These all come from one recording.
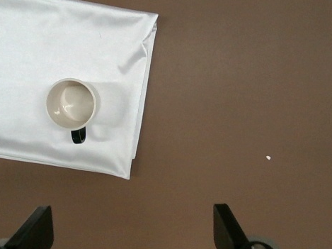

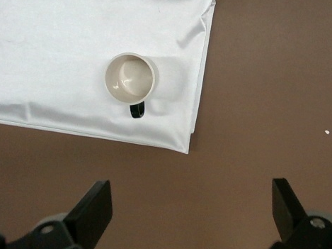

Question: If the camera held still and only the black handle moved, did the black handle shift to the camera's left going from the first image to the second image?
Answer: no

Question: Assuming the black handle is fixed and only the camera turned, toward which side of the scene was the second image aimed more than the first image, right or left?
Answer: left

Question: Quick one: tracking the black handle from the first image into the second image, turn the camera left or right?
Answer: right

